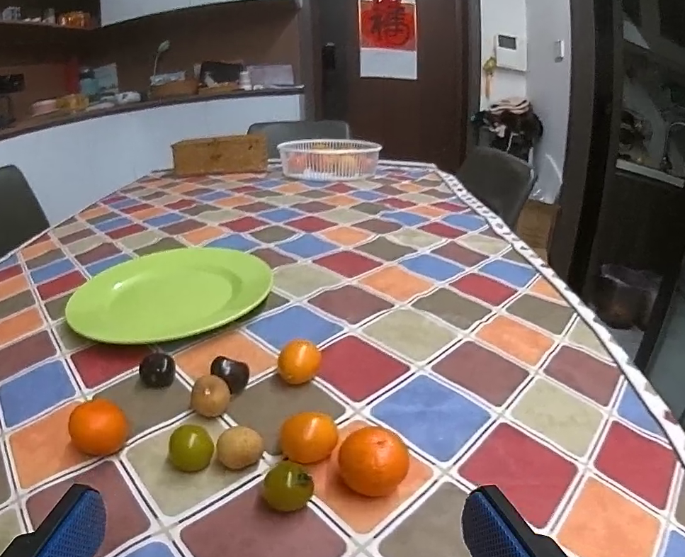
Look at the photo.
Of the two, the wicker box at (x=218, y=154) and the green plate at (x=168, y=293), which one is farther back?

The wicker box

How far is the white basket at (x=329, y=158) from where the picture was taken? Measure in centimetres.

100.6 cm

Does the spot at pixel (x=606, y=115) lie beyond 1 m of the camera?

Yep

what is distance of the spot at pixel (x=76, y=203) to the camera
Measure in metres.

1.534 m

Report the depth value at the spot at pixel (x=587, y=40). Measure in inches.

60.6 in

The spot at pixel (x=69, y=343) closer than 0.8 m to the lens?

Yep

